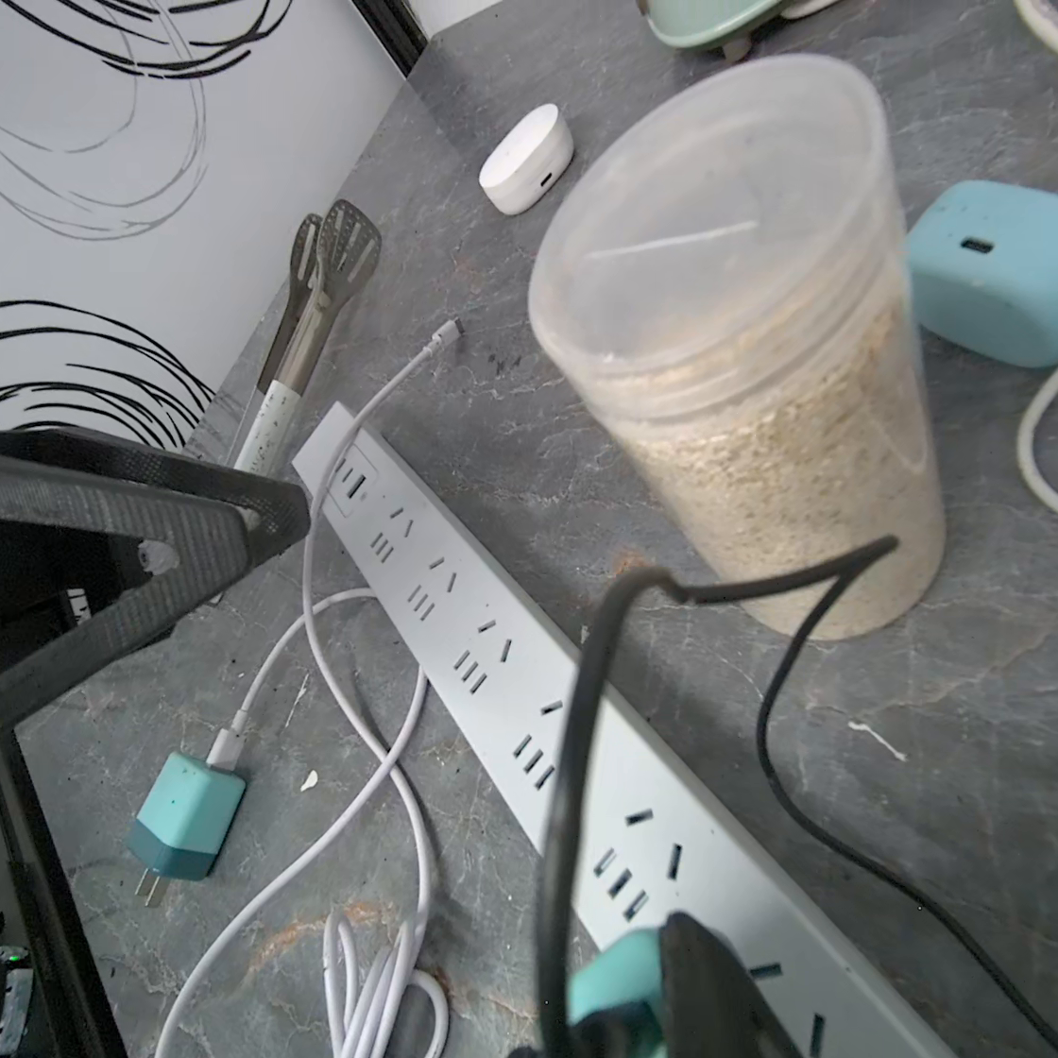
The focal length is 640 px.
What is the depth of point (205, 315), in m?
0.567
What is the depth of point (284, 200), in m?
0.599
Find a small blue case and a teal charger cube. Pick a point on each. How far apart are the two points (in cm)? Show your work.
Small blue case: at (1026, 265), depth ≈ 15.2 cm
Teal charger cube: at (188, 812), depth ≈ 26.3 cm
Offset across the image ≈ 31.1 cm
Depth offset = 26.3 − 15.2 = 11.1 cm
Total distance = √(offset across the image² + depth offset²) = √(31.1² + 11.1²) = 33.0 cm
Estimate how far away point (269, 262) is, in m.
0.599
